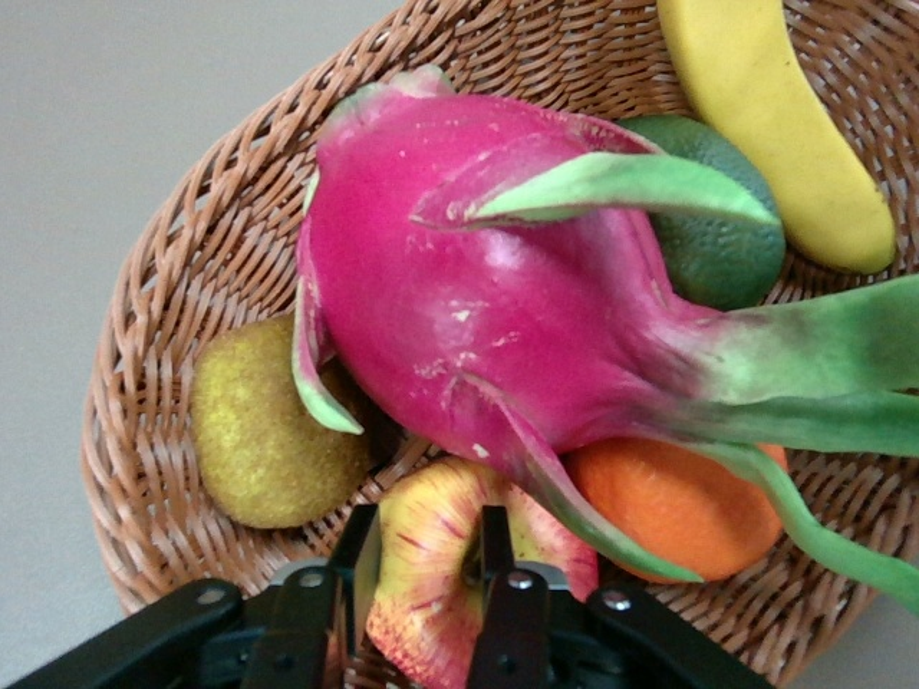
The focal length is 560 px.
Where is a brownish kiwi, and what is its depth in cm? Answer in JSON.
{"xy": [266, 438], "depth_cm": 16.1}
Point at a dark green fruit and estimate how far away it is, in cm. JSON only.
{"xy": [718, 237], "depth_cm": 17.5}
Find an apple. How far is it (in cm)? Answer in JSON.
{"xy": [432, 551], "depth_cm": 15.0}
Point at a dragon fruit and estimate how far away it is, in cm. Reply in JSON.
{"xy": [488, 317], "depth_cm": 13.0}
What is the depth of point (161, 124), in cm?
24.6
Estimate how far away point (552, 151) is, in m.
0.129
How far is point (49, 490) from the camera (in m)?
0.219
